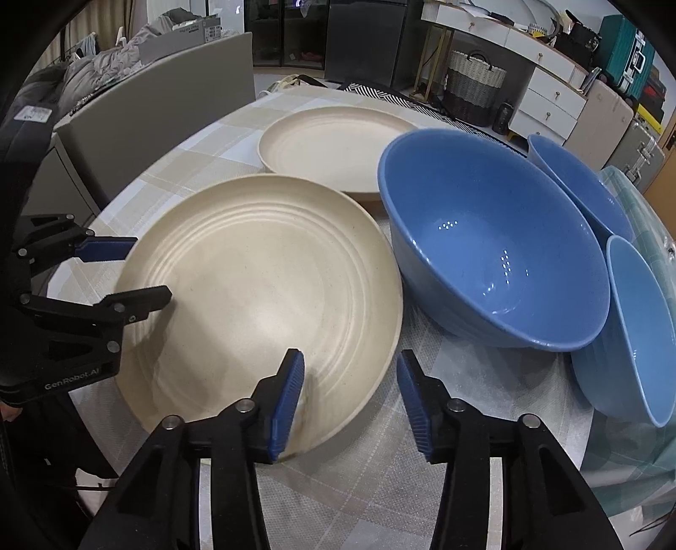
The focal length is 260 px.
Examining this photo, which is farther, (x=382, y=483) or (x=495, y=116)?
(x=495, y=116)

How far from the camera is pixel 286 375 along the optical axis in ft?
0.313

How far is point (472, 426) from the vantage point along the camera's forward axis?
0.064 metres

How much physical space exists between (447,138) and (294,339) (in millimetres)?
178

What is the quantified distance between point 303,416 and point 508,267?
0.181 meters

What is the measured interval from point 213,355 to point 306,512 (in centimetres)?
11.4

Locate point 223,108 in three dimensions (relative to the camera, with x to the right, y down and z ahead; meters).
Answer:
(-0.281, -0.406, 0.416)

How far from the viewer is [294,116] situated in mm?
266

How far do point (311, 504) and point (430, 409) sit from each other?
10.4cm

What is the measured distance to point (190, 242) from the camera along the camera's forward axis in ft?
0.576

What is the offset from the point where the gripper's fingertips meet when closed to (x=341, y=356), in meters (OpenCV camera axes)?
(-0.006, 0.001, 0.018)

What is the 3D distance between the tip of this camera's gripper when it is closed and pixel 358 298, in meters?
0.047

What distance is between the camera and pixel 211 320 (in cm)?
15.8

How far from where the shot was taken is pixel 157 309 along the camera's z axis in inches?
5.54

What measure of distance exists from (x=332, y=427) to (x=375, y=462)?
4.4 cm

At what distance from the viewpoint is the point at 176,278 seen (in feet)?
0.538

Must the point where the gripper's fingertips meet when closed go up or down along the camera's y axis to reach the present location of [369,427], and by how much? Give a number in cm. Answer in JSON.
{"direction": "down", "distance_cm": 4.3}

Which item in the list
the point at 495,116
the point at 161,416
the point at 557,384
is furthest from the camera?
the point at 495,116

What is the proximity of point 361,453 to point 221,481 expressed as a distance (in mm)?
106

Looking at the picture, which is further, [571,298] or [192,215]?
[192,215]

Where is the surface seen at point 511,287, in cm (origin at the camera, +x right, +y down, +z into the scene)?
(12.4, -0.4, 17.2)

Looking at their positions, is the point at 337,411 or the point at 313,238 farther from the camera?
the point at 313,238

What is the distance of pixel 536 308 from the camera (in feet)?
0.492

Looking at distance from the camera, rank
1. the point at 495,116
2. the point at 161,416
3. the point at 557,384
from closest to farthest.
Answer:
the point at 161,416
the point at 557,384
the point at 495,116

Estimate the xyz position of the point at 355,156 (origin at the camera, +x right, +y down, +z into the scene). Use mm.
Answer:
(6, -151, 261)

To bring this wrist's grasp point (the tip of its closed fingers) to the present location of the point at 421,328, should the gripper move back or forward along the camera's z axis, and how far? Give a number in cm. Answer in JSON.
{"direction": "forward", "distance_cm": 4.4}

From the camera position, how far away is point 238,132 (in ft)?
0.929
